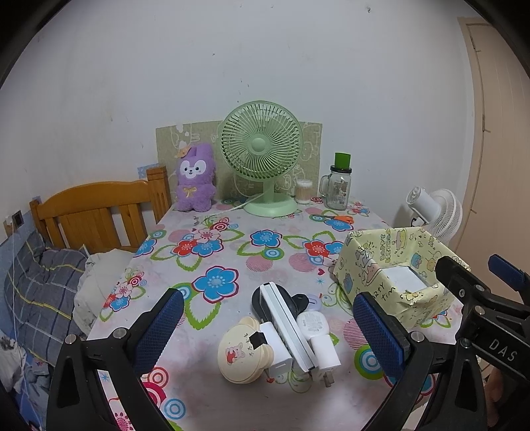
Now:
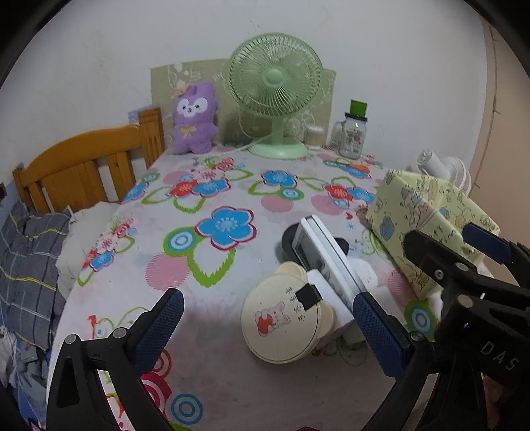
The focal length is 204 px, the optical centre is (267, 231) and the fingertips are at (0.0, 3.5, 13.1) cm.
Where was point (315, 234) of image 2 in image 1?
[268, 297]
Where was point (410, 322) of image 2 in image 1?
[359, 362]
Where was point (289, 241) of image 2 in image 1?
[257, 299]
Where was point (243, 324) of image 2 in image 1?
[218, 356]
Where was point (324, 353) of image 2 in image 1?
[276, 381]
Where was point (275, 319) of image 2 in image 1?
[236, 354]
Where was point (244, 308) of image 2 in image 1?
[219, 346]
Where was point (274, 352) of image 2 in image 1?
[235, 375]
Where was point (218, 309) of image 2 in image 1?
[203, 345]
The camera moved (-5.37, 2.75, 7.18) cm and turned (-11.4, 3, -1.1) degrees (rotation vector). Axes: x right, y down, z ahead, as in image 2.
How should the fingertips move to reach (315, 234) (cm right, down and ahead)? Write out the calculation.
In image 1: (268, 297)
Lens distortion: small
Without the rotation = (268, 297) rotated by (11.4, -3, 1.1) degrees = (257, 254)
Disparity in x = 257 - 315 = -58 px
Pixels from centre = 257 - 267 = -10 px
Depth = (focal length × move right - pixels from centre × move ahead) / disparity = (204 × (-5.37) - (-10) × 7.18) / (-58) = (-1095.48 - (-71.8)) / (-58) = -1023.68 / (-58) = 17.6 cm
Right of the camera = (x - centre x) × depth / focal length = (315 - 267) × 17.6 / 204 = 4.1 cm
Down from the camera = (y - centre y) × depth / focal length = (234 - 231) × 17.6 / 204 = 0.3 cm
Offset = (right, down, depth) - fingertips = (4.1, 0.3, 17.6) - (0.0, 3.5, 13.1) = (4.1, -3.2, 4.5) cm
Between the fingers? no
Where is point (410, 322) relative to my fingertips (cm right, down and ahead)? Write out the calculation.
In image 1: (359, 362)
Lens distortion: too large to triangulate
Estimated depth ≈ 16.8 cm
Right of the camera ≈ 15.8 cm
Down from the camera ≈ 10.0 cm
Offset = (right, down, depth) - fingertips = (15.8, 10.0, 16.8) - (0.0, 3.5, 13.1) = (15.8, 6.5, 3.7) cm
Between the fingers? no
